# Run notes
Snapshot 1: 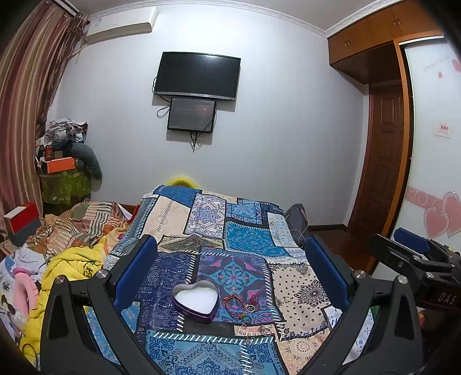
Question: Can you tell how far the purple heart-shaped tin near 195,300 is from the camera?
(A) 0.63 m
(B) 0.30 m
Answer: B

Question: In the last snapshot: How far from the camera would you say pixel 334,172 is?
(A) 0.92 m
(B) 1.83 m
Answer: B

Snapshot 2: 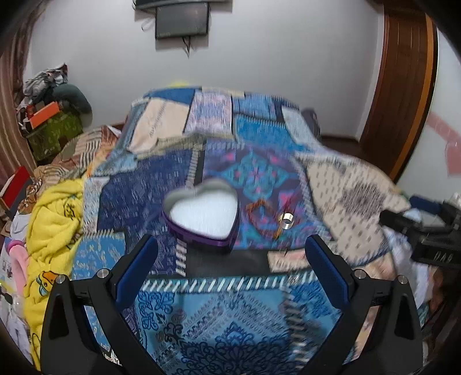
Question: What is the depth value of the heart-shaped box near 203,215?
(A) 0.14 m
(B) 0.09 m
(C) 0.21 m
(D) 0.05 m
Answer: C

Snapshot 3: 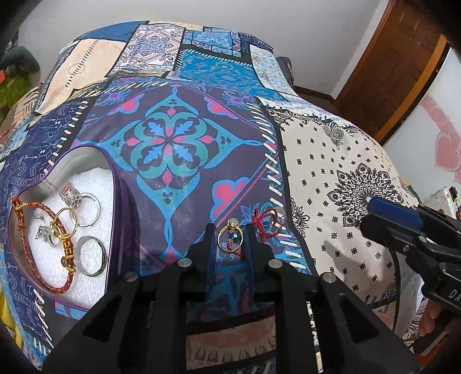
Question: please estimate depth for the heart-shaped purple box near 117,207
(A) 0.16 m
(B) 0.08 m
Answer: B

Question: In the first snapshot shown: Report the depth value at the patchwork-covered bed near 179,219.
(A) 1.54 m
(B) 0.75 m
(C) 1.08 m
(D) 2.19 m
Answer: B

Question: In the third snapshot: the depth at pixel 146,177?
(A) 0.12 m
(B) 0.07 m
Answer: A

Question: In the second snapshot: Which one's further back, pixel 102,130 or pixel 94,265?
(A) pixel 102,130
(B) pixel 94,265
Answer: A

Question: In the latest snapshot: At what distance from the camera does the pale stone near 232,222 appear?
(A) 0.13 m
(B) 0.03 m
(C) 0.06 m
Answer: A

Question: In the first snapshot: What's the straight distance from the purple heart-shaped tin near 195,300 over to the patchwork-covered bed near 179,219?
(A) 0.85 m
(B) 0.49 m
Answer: B

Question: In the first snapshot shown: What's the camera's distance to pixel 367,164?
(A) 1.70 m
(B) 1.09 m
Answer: A

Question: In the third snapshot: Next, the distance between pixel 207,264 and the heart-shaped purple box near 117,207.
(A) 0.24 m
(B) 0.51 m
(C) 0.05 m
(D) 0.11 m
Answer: C

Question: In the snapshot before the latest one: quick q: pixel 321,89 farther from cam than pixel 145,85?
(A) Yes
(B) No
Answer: A

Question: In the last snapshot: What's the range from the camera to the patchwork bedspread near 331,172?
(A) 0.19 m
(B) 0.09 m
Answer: A

